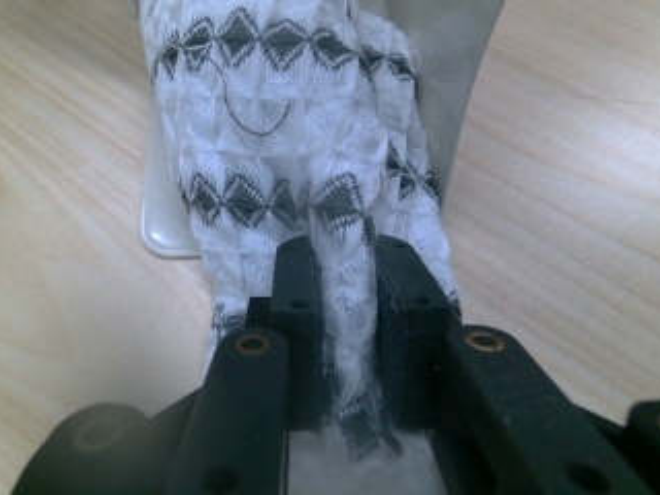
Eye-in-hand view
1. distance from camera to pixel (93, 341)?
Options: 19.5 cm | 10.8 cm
10.8 cm
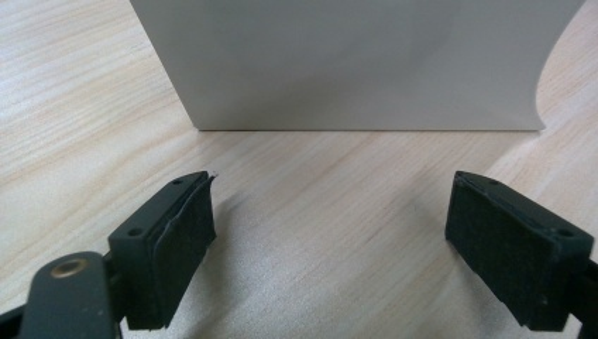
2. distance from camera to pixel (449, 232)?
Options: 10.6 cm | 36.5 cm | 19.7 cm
10.6 cm
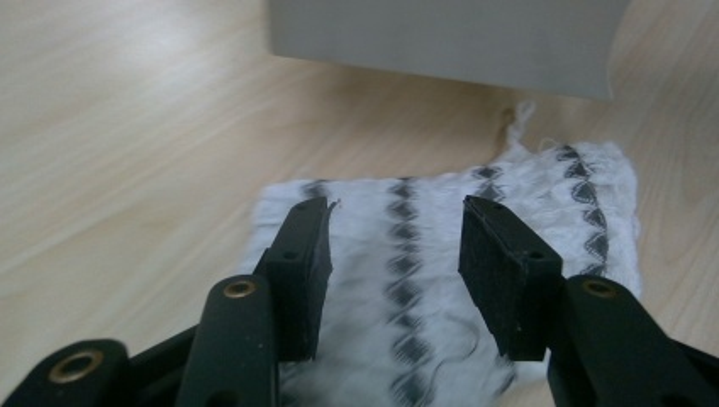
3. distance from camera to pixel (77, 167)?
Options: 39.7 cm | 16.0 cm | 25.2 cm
16.0 cm
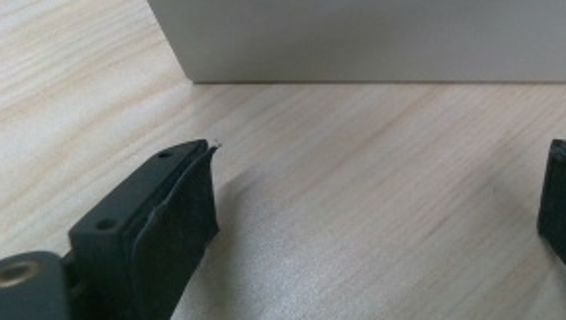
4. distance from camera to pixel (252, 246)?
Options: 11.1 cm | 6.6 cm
11.1 cm
